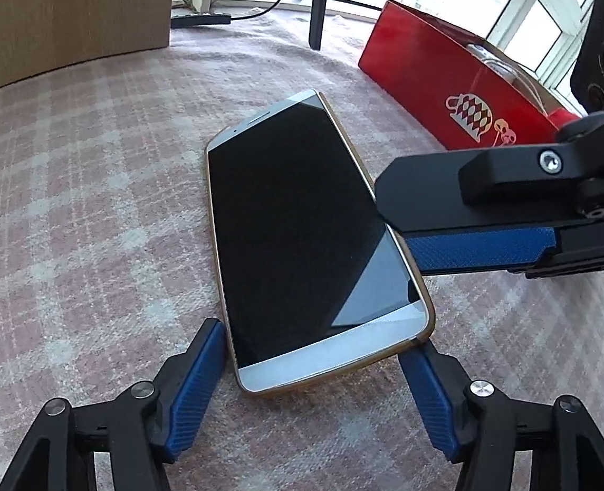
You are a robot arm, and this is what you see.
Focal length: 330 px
What's the z-distance of the point at column 486, row 344 from the camera? 6.3 inches
Ranking the point at column 403, row 107 and the point at column 209, row 395 by distance from the camera, which comes out farther? The point at column 403, row 107
Find the distance between the point at column 308, row 328 and the camera. 4.2 inches
Please give distance of the point at column 308, row 328 from the point at column 209, row 395. 1.6 inches
